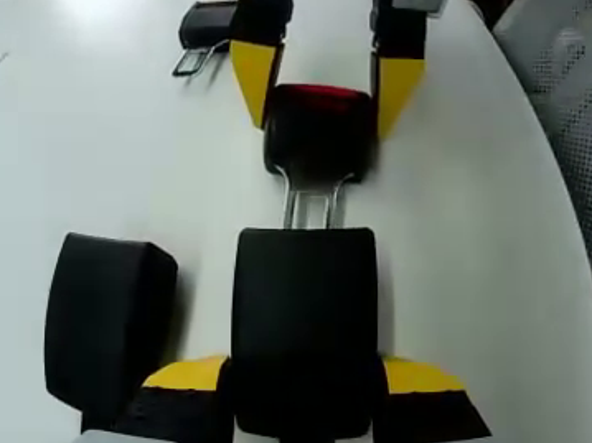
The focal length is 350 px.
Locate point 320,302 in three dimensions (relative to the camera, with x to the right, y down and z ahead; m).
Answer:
(0.008, 0.025, 0.107)

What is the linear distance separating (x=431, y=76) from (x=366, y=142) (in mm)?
85

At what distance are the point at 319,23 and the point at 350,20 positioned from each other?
2.6 centimetres

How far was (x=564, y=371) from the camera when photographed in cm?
11.8

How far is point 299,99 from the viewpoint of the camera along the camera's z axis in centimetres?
16.4

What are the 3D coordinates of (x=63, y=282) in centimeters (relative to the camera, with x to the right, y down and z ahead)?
(-9.7, 2.8, 12.3)

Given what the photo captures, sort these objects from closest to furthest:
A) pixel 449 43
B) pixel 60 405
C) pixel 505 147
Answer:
pixel 60 405
pixel 505 147
pixel 449 43

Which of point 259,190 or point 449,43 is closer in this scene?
point 259,190

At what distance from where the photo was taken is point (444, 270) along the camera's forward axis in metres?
0.15

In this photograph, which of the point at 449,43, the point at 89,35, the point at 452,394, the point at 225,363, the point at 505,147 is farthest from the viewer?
the point at 89,35

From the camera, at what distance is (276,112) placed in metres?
0.17

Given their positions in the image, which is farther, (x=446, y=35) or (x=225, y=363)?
(x=446, y=35)

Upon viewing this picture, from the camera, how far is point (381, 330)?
0.454 ft

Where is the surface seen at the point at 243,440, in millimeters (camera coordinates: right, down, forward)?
(-21, 89, 121)

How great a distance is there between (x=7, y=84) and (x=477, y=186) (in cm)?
42.9

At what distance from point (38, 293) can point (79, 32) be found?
11.20 inches

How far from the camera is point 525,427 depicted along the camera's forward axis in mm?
110

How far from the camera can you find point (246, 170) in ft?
0.58

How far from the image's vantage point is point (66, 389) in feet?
0.36

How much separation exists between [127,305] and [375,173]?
130mm

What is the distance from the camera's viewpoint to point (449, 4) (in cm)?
25.1

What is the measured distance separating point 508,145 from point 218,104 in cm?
17.8

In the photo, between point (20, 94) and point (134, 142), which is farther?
point (20, 94)
